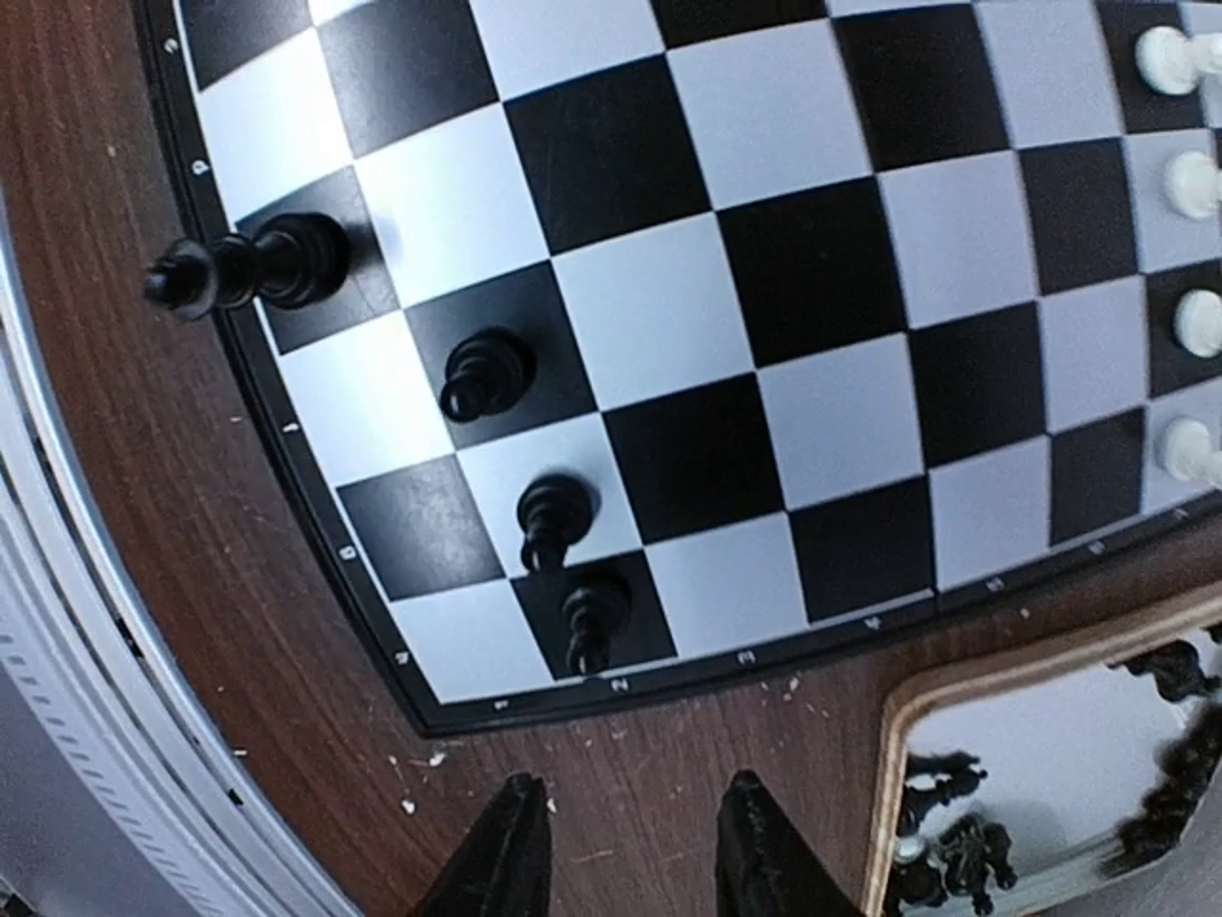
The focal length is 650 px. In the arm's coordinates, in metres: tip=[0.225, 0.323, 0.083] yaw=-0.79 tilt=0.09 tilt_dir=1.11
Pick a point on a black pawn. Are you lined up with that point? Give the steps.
Black pawn: at (489, 367)
Where the gripper would land: (636, 621)
Error right in the image ≈ -0.026 m
Error up in the image ≈ 0.059 m
Image right, in the arm's axes = (cos(yaw), sin(yaw)) = (cos(-0.79), sin(-0.79)) = (0.704, -0.710)
Image up, in the arm's axes = (-sin(yaw), cos(yaw)) = (0.710, 0.704)
Move = error right × image right + error up × image up = -0.026 × (0.704, -0.710) + 0.059 × (0.710, 0.704) = (0.024, 0.060) m
New position = tip + move = (0.225, 0.323) + (0.024, 0.060) = (0.249, 0.383) m
Distance to move = √(0.024² + 0.060²) = 0.065 m
Lined up (within 0.02 m)? 0.065 ≥ 0.02, so no
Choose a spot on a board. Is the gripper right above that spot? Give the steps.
Board: at (842, 291)
Where the gripper would land: (636, 621)
Error right in the image ≈ 0.041 m
Error up in the image ≈ 0.072 m
Image right, in the arm's axes = (cos(yaw), sin(yaw)) = (cos(-0.79), sin(-0.79)) = (0.704, -0.710)
Image up, in the arm's axes = (-sin(yaw), cos(yaw)) = (0.710, 0.704)
Move = error right × image right + error up × image up = 0.041 × (0.704, -0.710) + 0.072 × (0.710, 0.704) = (0.080, 0.022) m
New position = tip + move = (0.225, 0.323) + (0.080, 0.022) = (0.305, 0.345) m
Distance to move = √(0.080² + 0.022²) = 0.083 m
Lined up (within 0.02 m)? 0.083 ≥ 0.02, so no
